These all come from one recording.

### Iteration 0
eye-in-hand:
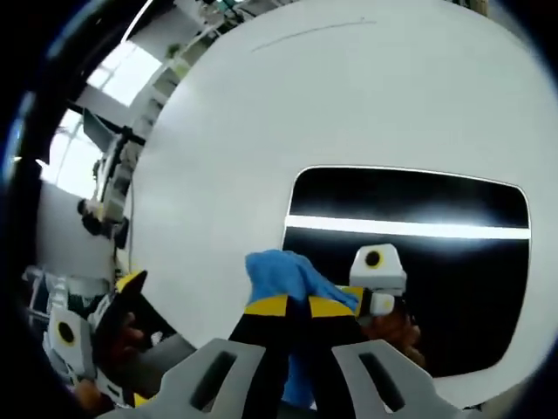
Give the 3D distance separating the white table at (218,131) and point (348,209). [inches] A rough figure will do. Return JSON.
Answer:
{"value_in": 9}
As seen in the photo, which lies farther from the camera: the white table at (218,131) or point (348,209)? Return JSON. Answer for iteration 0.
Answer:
{"value": "white table at (218,131)"}
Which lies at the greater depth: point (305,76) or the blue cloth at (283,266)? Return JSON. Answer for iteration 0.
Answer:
{"value": "point (305,76)"}

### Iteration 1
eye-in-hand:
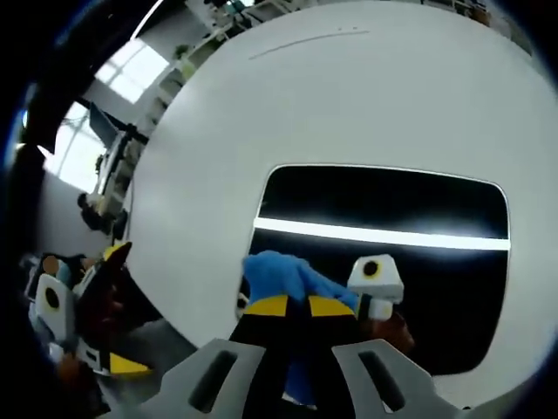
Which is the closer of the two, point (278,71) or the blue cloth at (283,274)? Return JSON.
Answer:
{"value": "blue cloth at (283,274)"}
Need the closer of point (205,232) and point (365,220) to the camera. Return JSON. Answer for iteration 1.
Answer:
{"value": "point (365,220)"}
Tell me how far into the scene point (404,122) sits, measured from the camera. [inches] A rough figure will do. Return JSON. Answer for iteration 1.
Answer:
{"value_in": 5}

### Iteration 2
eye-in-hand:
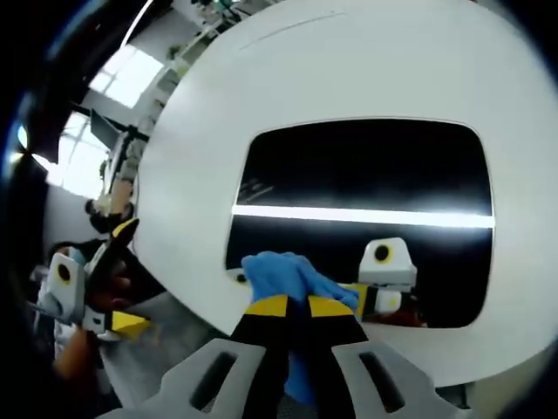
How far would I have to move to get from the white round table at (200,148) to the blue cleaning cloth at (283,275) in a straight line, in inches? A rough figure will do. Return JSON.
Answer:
{"value_in": 10}

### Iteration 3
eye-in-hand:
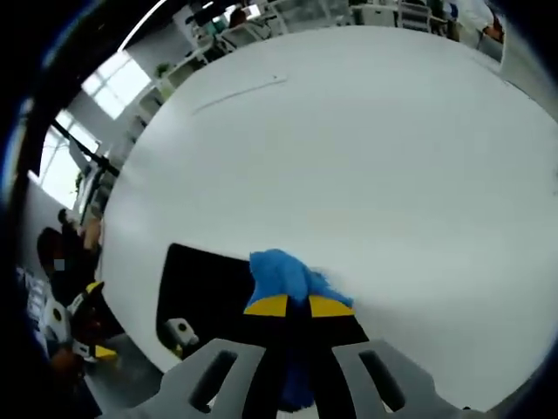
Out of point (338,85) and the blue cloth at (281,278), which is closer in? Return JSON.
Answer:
{"value": "blue cloth at (281,278)"}
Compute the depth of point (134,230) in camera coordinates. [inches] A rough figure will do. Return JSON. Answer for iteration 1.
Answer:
{"value_in": 13}
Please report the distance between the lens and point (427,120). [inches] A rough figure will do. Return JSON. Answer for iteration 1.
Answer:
{"value_in": 5}
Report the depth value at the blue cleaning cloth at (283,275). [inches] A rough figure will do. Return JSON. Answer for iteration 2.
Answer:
{"value_in": 4}
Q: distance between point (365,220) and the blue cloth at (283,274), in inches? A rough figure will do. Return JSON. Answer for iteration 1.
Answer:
{"value_in": 3}
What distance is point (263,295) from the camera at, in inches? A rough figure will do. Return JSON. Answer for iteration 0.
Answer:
{"value_in": 5}
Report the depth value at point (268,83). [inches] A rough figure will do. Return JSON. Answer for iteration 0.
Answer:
{"value_in": 9}
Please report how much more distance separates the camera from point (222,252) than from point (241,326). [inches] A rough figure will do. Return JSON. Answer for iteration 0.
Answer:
{"value_in": 4}
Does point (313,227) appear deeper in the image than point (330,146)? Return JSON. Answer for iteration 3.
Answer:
{"value": false}
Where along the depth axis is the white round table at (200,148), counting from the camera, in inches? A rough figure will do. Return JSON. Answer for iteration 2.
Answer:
{"value_in": 10}
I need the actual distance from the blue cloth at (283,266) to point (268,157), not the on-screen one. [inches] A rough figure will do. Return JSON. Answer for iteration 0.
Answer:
{"value_in": 5}
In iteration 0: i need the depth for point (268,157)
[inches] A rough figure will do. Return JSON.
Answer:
{"value_in": 7}
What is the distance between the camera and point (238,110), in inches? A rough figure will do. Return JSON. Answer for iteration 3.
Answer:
{"value_in": 13}
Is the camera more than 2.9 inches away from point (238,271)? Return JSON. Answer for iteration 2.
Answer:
{"value": true}
